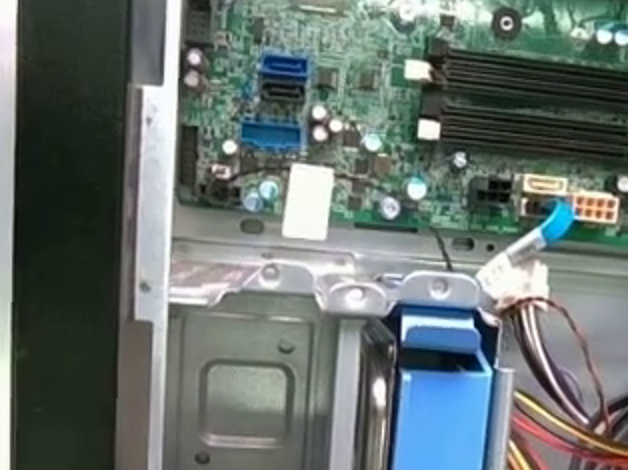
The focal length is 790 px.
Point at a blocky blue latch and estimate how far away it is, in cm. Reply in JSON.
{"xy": [447, 375], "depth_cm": 17.6}
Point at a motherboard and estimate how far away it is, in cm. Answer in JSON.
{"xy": [439, 43], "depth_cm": 28.7}
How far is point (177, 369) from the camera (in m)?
0.321
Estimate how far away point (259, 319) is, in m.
0.322
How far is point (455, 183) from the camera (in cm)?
31.0
